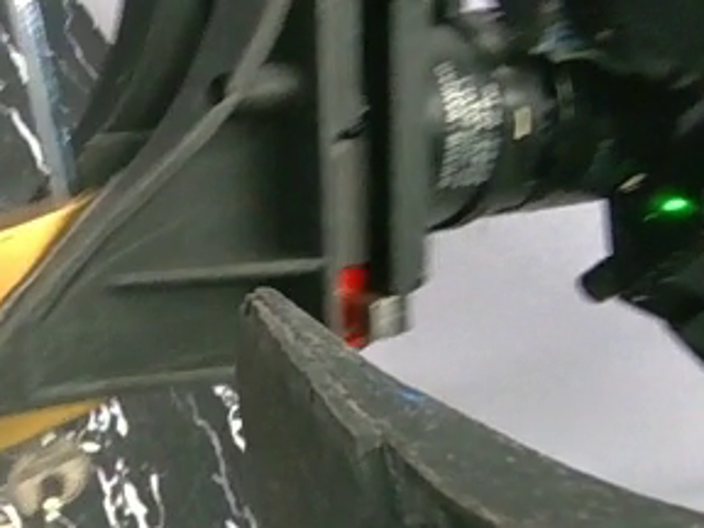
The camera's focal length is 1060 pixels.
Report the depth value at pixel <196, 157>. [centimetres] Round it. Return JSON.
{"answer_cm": 22}
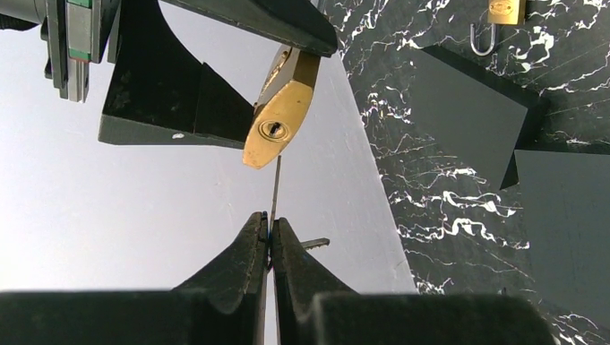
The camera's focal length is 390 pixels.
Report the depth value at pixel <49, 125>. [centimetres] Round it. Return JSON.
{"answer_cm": 59}
